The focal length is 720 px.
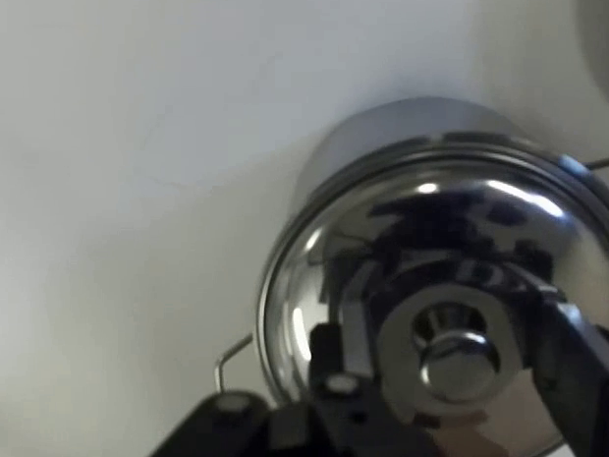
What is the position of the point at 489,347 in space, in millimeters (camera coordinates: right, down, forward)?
(44, 28, 168)

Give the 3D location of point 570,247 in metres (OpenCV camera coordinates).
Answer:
(0.066, 0.005, 0.178)

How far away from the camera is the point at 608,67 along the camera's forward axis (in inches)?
8.83

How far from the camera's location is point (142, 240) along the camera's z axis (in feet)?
0.83

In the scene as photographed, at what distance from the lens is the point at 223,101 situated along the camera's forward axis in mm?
236

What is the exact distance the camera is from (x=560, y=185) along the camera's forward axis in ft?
0.58

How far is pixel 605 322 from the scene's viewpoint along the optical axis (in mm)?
180

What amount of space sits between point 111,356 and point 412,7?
162mm

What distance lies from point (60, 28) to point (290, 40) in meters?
0.07

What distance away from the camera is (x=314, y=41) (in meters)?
0.23

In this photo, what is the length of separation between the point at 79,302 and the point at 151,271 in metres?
0.03

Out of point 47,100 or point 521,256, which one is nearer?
point 521,256

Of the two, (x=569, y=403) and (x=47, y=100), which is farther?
(x=47, y=100)

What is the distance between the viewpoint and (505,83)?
0.23 metres

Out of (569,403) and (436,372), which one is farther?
(436,372)

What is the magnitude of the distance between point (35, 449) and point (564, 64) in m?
0.24

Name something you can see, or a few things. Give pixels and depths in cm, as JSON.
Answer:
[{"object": "knob", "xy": [460, 367], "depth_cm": 16.8}]

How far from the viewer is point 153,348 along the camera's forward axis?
0.27 m
